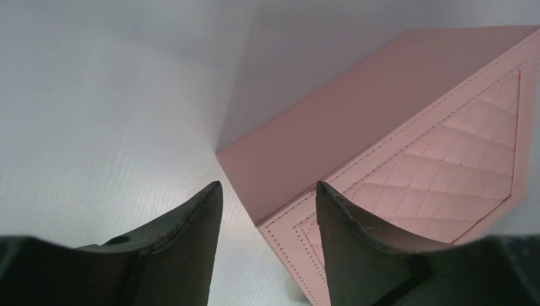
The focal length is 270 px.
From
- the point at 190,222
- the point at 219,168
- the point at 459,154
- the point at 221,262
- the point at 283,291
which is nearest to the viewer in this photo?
the point at 190,222

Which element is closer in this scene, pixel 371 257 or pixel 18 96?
pixel 371 257

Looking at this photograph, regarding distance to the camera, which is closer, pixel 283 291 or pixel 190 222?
pixel 190 222

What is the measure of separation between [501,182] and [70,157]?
0.347m

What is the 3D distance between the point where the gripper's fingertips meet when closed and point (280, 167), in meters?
0.031

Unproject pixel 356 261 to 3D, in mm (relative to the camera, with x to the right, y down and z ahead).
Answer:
(24, 30, 77)

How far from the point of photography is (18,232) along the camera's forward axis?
0.648 ft

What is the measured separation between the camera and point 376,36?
254 millimetres

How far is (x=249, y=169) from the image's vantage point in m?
0.192

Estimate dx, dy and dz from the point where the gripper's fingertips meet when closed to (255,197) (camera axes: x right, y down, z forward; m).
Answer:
(-0.008, 0.009, 0.016)

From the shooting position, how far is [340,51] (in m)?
0.245

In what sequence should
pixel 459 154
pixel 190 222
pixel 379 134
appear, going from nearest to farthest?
pixel 190 222 < pixel 379 134 < pixel 459 154

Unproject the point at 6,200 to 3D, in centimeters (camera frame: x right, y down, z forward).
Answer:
(-18.2, 3.2, 18.7)

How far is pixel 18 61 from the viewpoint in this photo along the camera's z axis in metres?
0.162

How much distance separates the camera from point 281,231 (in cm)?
15.5

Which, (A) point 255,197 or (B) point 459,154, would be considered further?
(B) point 459,154

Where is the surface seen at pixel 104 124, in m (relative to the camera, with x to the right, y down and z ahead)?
(-0.119, -0.021, 0.193)

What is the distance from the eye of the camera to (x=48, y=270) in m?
0.037

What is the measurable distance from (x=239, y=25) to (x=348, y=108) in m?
0.102

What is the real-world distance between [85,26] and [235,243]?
0.721 feet

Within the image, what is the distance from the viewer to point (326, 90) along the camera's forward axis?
241 mm

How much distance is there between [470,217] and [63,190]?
33.2cm

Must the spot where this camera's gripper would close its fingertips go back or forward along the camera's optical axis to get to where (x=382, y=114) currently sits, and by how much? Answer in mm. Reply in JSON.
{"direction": "forward", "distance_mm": 28}

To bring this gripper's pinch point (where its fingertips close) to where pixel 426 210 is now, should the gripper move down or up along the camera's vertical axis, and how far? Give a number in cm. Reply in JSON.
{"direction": "down", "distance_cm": 2.5}

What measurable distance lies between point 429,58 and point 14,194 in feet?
1.029

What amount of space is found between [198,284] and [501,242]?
9.1 cm

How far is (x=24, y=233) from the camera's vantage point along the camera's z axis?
0.654 feet
